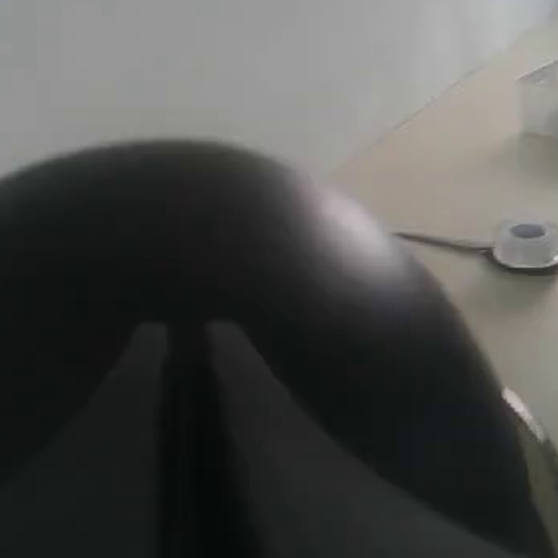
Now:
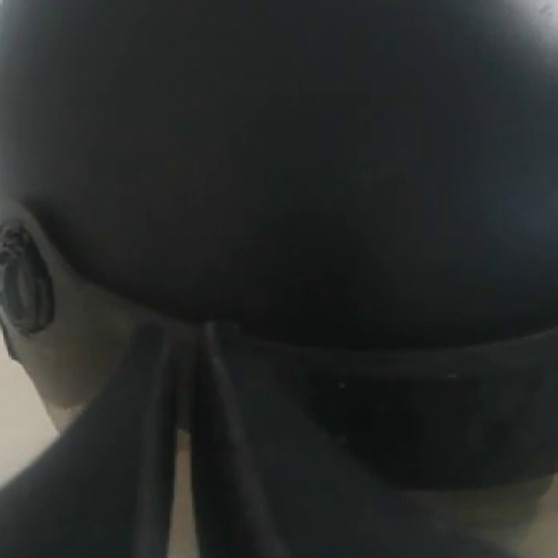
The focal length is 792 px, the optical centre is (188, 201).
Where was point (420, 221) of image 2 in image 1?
out of view
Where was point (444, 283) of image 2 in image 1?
out of view
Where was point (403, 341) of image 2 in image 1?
out of view
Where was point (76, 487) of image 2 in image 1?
on the gripper
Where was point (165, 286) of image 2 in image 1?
out of view
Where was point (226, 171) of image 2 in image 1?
out of view
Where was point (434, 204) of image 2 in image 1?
out of view
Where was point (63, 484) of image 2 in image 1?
on the gripper
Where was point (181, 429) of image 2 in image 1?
on the gripper
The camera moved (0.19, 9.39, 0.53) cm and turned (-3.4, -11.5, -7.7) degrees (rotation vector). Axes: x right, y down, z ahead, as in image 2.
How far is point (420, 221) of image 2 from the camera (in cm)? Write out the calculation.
Same point in image 1: out of view, so can't triangulate
Estimated depth ≈ 12.6 cm
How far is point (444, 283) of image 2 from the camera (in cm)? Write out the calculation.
Same point in image 1: out of view, so can't triangulate
Estimated depth ≈ 12.5 cm
